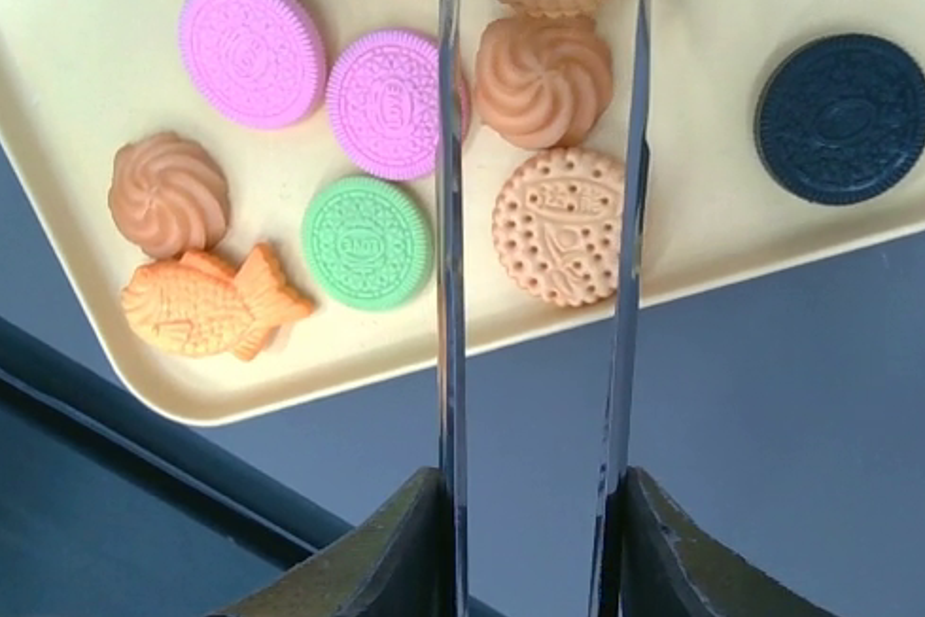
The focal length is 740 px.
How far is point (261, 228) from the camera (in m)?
0.255
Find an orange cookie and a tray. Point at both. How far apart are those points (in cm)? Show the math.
Orange cookie: pixel (558, 209), depth ≈ 22.6 cm
Tray: pixel (63, 10), depth ≈ 24.2 cm
Offset across the image ≈ 17.8 cm
Depth offset = 24.2 − 22.6 = 1.6 cm
Total distance = √(offset across the image² + depth offset²) = √(17.8² + 1.6²) = 17.9 cm
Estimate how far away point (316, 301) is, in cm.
26.1
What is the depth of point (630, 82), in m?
0.221
